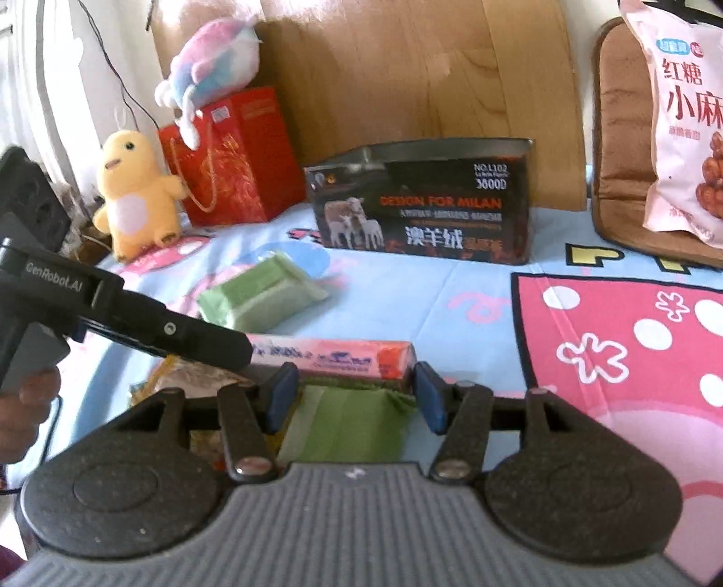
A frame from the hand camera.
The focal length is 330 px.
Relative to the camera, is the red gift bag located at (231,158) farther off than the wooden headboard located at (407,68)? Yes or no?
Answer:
Yes
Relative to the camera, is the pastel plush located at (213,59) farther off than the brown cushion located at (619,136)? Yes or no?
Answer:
Yes
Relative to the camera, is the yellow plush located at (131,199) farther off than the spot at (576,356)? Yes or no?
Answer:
Yes
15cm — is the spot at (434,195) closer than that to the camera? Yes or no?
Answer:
No
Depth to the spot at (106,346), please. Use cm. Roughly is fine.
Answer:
24cm
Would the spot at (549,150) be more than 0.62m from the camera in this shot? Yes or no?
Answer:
No
